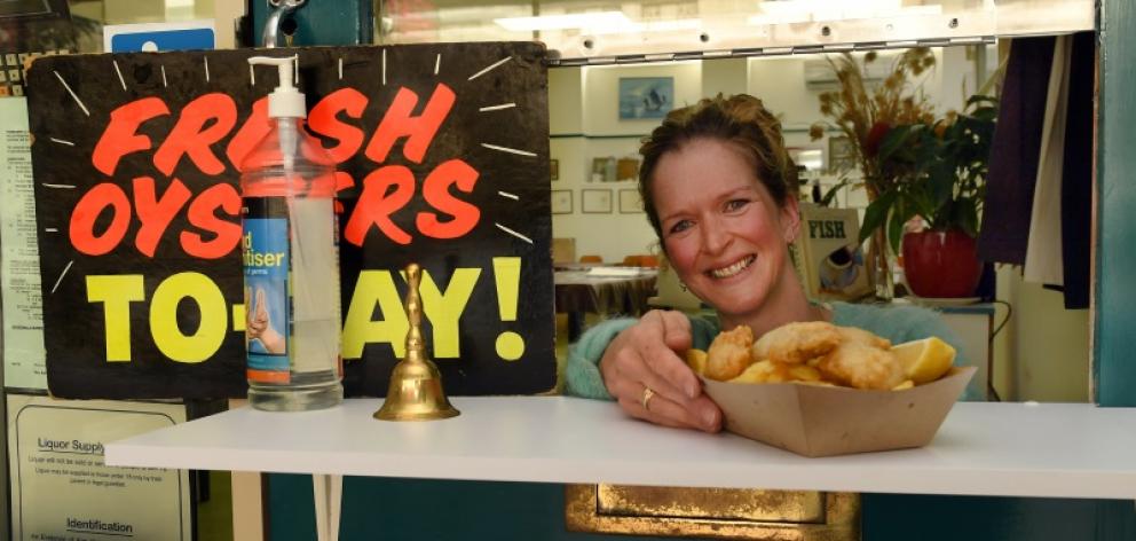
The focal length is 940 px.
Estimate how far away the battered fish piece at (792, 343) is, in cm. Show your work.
Opposite edges: (753, 345), (842, 341)
Real size ≈ 7.3 cm
Apparent size = √((842 - 753)² + (345 - 341)²) = 89 px
Depth = focal length × real size / apparent size = 940 × 7.3 / 89 = 77.1 cm
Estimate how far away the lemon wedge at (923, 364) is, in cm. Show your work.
Opposite edges: (902, 366), (957, 352)
Real size ≈ 4.7 cm
Apparent size = √((957 - 902)² + (366 - 352)²) = 57 px
Depth = focal length × real size / apparent size = 940 × 4.7 / 57 = 77.5 cm
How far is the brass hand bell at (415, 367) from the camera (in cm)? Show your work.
Opposite edges: (409, 264), (451, 418)
Real size ≈ 16.8 cm
Apparent size = √((451 - 409)² + (418 - 264)²) = 160 px
Depth = focal length × real size / apparent size = 940 × 16.8 / 160 = 98.7 cm
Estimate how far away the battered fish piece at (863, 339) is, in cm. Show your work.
Opposite edges: (836, 326), (890, 347)
Real size ≈ 4.9 cm
Apparent size = √((890 - 836)² + (347 - 326)²) = 58 px
Depth = focal length × real size / apparent size = 940 × 4.9 / 58 = 79.4 cm
